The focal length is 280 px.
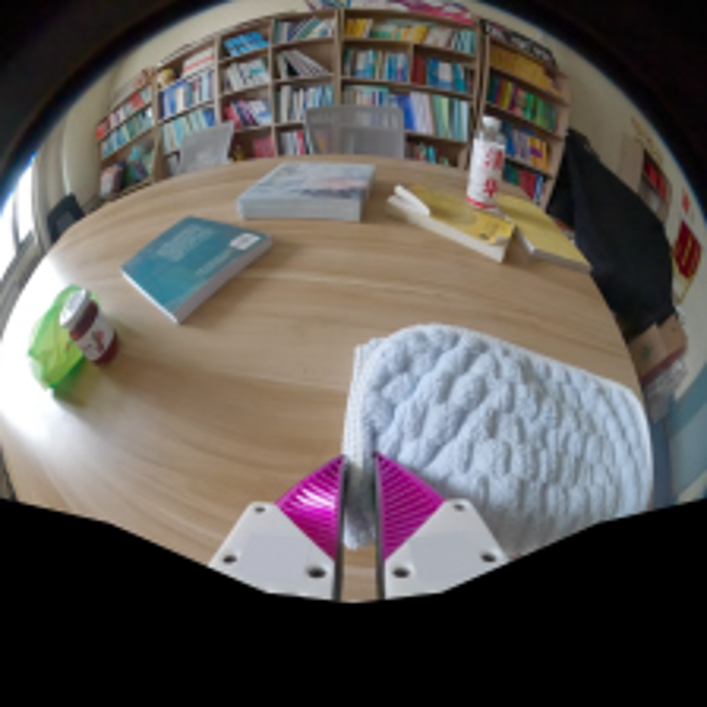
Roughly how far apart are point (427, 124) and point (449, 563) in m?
1.818

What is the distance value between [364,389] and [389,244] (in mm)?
253

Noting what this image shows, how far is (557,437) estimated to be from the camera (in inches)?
6.45

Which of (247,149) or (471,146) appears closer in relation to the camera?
(471,146)

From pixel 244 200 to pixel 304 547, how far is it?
47.4cm

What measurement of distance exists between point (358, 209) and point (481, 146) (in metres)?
0.262

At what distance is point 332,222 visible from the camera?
0.399 metres

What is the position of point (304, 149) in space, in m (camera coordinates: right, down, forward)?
(-0.310, -1.274, 1.364)

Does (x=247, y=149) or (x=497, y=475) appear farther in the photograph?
(x=247, y=149)

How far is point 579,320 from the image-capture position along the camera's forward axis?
300 millimetres

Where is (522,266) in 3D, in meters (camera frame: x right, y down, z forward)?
(0.265, -0.136, 0.360)

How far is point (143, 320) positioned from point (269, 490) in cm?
27.1

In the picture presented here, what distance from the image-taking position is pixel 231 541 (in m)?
0.072

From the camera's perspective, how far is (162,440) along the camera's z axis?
7.63 inches

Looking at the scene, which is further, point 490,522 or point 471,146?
point 471,146

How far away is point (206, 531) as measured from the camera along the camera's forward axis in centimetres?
15.3

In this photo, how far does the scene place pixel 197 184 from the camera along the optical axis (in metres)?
0.596

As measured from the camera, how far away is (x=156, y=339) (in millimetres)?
259

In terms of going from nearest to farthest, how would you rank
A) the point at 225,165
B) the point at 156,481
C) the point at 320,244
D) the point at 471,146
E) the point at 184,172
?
the point at 156,481, the point at 320,244, the point at 225,165, the point at 471,146, the point at 184,172

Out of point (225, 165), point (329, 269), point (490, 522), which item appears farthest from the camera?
point (225, 165)

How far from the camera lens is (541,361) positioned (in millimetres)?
216

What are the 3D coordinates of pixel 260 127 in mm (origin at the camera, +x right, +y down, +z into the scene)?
(-603, -1452, 1238)

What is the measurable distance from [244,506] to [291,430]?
0.239ft
